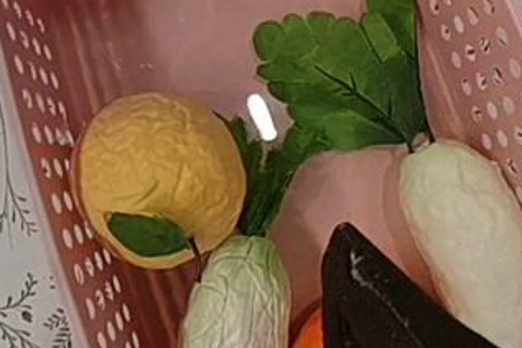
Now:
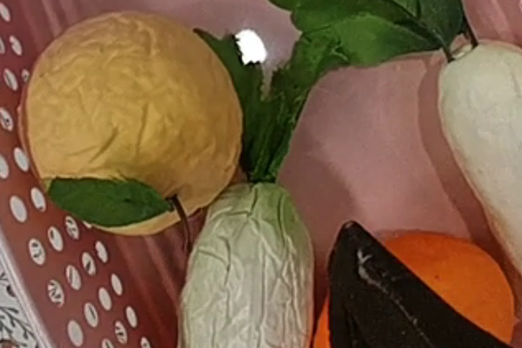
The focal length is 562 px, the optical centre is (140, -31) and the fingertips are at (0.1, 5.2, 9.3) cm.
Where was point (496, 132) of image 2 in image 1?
[443, 210]
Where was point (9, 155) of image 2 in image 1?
[61, 197]
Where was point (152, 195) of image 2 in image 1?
[178, 234]
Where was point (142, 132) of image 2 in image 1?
[176, 185]
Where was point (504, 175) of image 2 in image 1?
[448, 244]
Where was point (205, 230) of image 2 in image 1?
[207, 269]
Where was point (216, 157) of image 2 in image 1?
[226, 210]
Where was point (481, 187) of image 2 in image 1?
[429, 252]
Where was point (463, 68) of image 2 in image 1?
[421, 159]
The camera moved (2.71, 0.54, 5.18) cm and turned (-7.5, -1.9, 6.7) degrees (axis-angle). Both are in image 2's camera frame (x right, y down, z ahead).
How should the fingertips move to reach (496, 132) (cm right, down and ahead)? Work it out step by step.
Match in image 1: (443, 210)
Lens distortion: too large to triangulate
Depth ≈ 15.8 cm
Right of the camera ≈ 12.0 cm
Down from the camera ≈ 5.5 cm
Offset = (right, down, depth) - fingertips = (12.0, 5.5, 15.8) - (0.1, 5.2, 9.3) = (11.9, 0.3, 6.5) cm
Is that point where the fingertips would close? no
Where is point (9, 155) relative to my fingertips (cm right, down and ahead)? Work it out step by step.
Match in image 1: (61, 197)
Lens distortion: significant, but it mostly cancels in the depth
With the camera's turn undone = (61, 197) rotated by (7.5, 1.9, -6.7) degrees = (105, 121)
Parallax in x = 105 - 9 = 96 px
Pixels from centre = 105 - 140 = -35 px
Depth = (focal length · move right - pixels from centre · move ahead) / parallax = (562 · 2.71 - (-35) · 5.18) / 96 = (1523.02 - (-181.3)) / 96 = 1704.32 / 96 = 17.8 cm
Right of the camera ≈ -4.4 cm
Down from the camera ≈ 6.2 cm
Offset = (right, down, depth) - fingertips = (-4.4, 6.2, 17.8) - (0.1, 5.2, 9.3) = (-4.5, 1.0, 8.5) cm
Is that point where the fingertips would close? no
